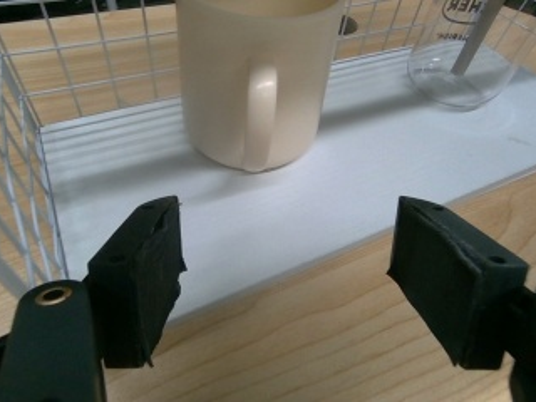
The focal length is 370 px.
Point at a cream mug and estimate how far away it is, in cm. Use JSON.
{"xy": [257, 44], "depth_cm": 15.2}
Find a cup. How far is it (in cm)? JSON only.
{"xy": [481, 34], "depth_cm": 22.5}
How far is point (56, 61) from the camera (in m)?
0.297
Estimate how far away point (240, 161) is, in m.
0.207
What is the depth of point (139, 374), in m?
0.159
